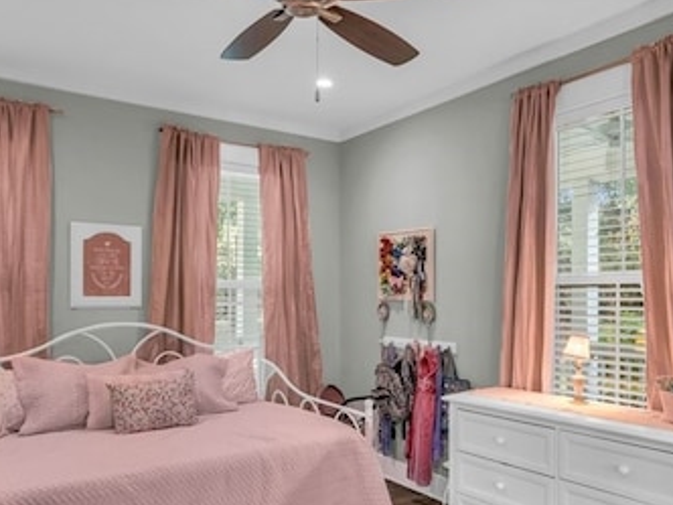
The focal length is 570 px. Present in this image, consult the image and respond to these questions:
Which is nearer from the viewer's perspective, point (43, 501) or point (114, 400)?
point (43, 501)

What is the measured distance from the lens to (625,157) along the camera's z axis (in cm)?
286

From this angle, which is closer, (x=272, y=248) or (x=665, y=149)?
(x=665, y=149)

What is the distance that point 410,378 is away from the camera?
12.8 ft

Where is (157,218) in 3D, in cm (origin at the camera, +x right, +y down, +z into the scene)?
(-121, -22, 405)

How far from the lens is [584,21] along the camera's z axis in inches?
114

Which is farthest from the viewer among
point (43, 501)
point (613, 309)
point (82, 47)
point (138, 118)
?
point (138, 118)

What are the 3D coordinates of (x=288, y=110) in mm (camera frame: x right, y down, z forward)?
(-342, -1060, 4430)

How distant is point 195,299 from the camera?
161 inches

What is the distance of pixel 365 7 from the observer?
2.80 meters

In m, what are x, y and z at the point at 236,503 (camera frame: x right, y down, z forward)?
(-0.47, 1.19, 2.67)

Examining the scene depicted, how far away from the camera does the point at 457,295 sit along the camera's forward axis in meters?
3.76

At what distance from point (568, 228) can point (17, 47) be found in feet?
10.6

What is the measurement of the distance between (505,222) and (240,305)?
6.97ft

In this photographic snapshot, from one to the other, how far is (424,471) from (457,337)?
2.97 ft

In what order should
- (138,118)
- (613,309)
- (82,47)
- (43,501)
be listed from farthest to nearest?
(138,118) → (82,47) → (613,309) → (43,501)

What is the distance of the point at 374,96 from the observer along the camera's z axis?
161 inches

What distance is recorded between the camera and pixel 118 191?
4029 mm

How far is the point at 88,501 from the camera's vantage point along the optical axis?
2.36m

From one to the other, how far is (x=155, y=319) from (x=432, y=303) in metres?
1.91

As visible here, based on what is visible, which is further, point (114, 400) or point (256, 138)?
point (256, 138)

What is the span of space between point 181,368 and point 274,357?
38.5 inches

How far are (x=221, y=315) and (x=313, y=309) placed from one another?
0.71m
